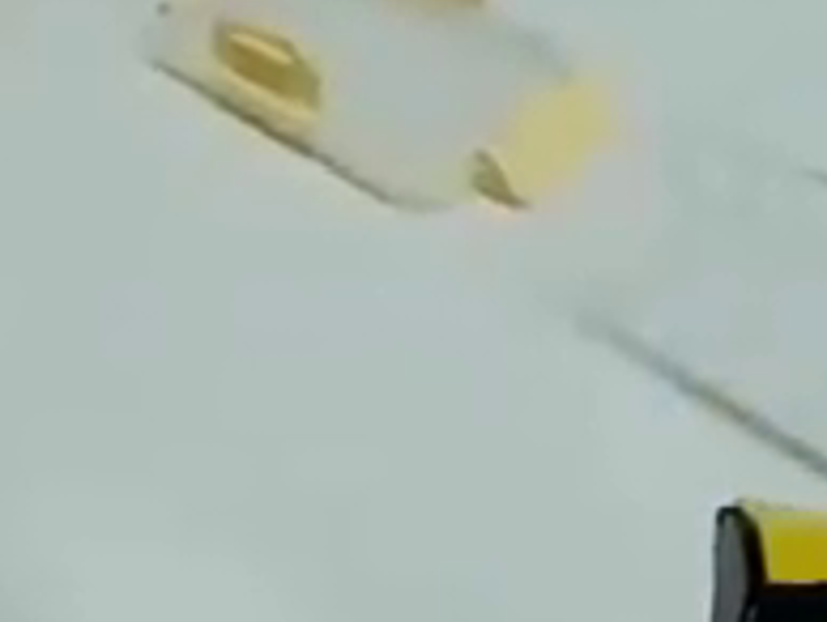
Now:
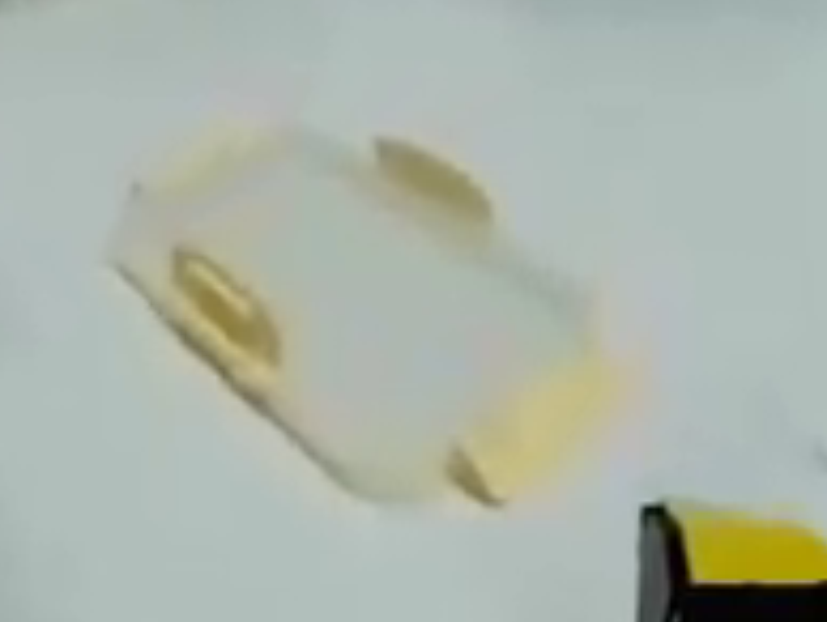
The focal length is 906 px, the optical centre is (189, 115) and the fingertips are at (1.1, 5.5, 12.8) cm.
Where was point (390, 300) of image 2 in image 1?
[405, 65]
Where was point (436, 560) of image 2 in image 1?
[470, 251]
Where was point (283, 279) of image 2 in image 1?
[308, 56]
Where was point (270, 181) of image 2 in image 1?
out of view
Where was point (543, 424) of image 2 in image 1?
[554, 146]
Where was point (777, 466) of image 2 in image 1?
[772, 184]
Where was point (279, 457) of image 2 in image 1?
[317, 183]
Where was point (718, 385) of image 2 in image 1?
[705, 121]
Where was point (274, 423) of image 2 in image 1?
[312, 158]
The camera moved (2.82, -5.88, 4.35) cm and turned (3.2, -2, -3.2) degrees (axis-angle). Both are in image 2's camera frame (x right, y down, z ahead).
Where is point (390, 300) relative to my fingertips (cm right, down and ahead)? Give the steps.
In image 1: (405, 65)
Lens distortion: small
Corrected for the turn = (405, 65) rotated by (-3.2, 2, 3.2) degrees = (440, 129)
Disparity in y = 129 - 300 = -171 px
Pixels from centre = 129 - 115 = 14 px
Depth = (focal length × move down - pixels from centre × move ahead) / disparity = (906 × (-5.88) - 14 × 4.35) / (-171) = (-5327.28 - 60.9) / (-171) = -5388.18 / (-171) = 31.5 cm
Right of the camera ≈ 7.2 cm
Down from the camera ≈ 6.6 cm
From the fingertips = (right, down, depth) - fingertips = (7.2, 6.6, 31.5) - (1.1, 5.5, 12.8) = (6.1, 1.1, 18.7) cm
Would the fingertips close on that exact spot? no
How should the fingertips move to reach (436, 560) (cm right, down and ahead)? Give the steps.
In image 1: (470, 251)
Lens distortion: too large to triangulate
Depth by eye ≈ 21.7 cm
Right of the camera ≈ 6.7 cm
Down from the camera ≈ 12.0 cm
From the fingertips = (right, down, depth) - fingertips = (6.7, 12.0, 21.7) - (1.1, 5.5, 12.8) = (5.6, 6.5, 8.9) cm
Would the fingertips close on that exact spot? no
